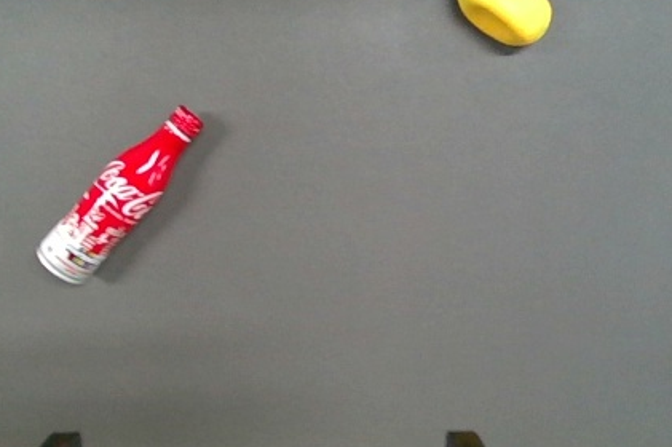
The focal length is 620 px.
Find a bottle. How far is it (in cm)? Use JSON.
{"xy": [131, 182], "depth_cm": 53.1}
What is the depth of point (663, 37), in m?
0.555
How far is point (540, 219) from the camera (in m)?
0.580
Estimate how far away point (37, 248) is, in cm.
58.9
